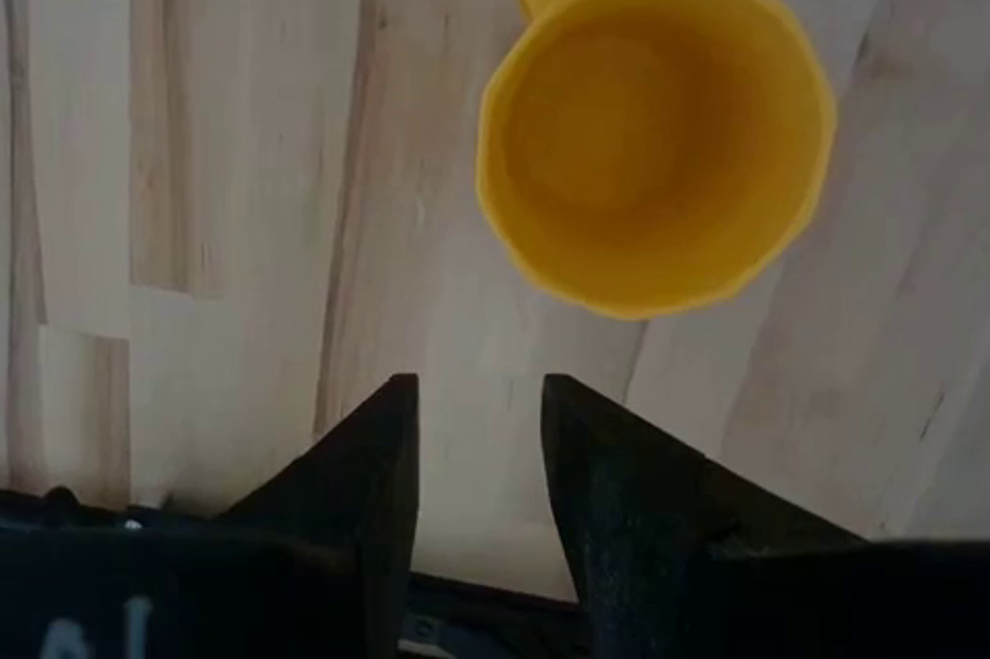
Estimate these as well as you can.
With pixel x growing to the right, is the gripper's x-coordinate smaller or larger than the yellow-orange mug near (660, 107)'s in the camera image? smaller
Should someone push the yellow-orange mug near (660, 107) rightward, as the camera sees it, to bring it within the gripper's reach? no
